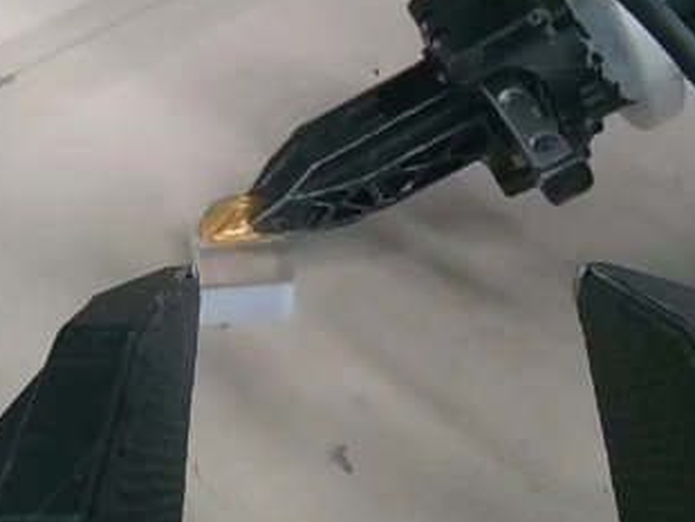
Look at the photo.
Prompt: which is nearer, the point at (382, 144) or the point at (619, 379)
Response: point at (619, 379)

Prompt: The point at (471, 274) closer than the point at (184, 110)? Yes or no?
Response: Yes

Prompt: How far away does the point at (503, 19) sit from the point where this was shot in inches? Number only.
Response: 9.1

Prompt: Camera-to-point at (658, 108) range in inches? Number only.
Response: 9.4

